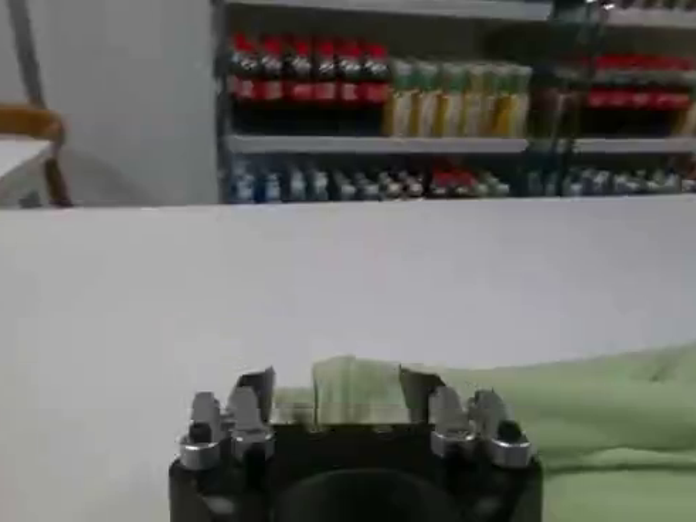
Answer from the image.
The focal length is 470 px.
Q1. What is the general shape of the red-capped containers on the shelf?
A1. They are upright bottles that narrow towards the cap.

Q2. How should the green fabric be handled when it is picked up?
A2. Pinch a fold and lift gently.

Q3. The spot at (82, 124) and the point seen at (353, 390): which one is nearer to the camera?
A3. The point seen at (353, 390).

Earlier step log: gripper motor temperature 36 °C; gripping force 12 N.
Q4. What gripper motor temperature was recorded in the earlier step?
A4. The recorded gripper motor temperature was 36 °C.

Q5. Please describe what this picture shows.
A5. A black and silver gripper is positioned over a white tabletop beside a piece of light green fabric, with shelves of bottled drinks in the background.

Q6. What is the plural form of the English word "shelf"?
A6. The plural form of "shelf" is "shelves".

